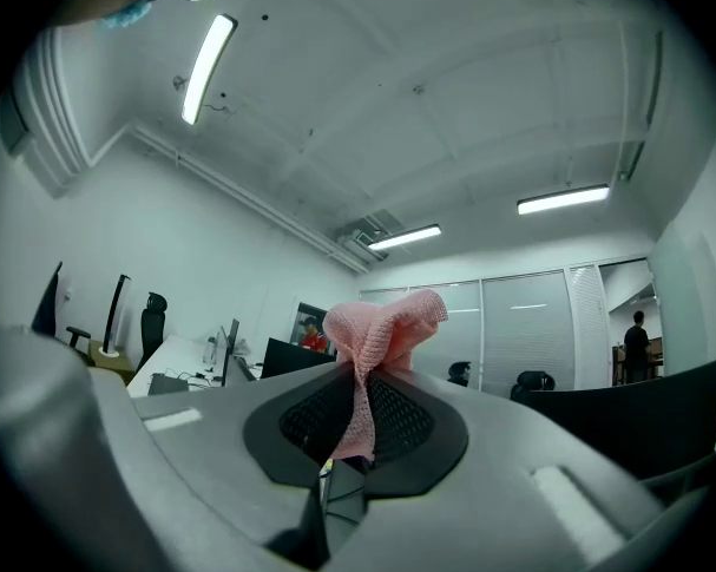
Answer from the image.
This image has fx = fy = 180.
The scene depth at the spot at pixel [488, 196] is 2.18 meters.
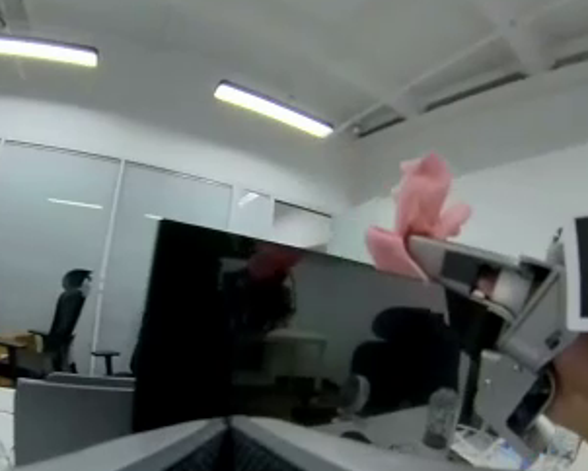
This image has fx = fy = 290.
The scene depth at the spot at pixel [419, 98] is 3.41 meters.
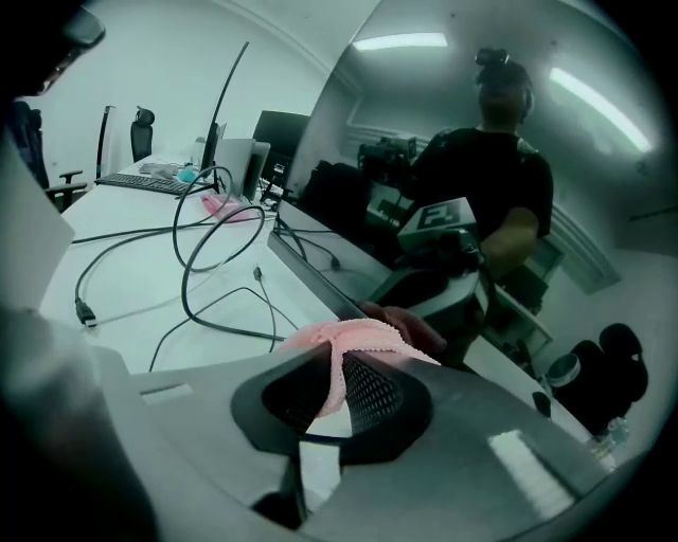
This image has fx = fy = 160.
The scene depth at the spot at pixel [232, 166] is 0.58 meters.
